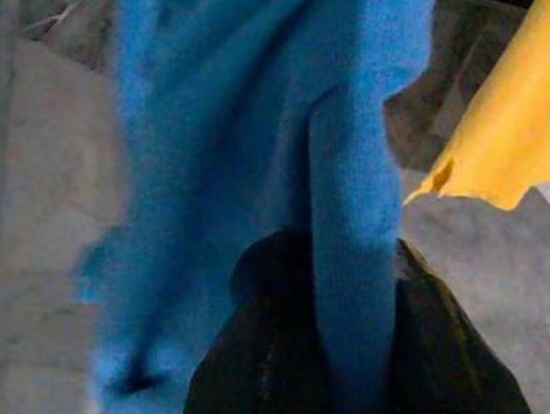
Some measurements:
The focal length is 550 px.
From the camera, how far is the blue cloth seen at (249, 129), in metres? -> That's 0.104 m.
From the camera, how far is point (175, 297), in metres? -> That's 0.105 m.
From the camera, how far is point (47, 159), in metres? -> That's 0.812 m.
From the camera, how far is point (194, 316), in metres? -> That's 0.104 m.
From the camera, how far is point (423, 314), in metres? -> That's 0.065 m.
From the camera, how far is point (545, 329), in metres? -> That's 0.745 m.
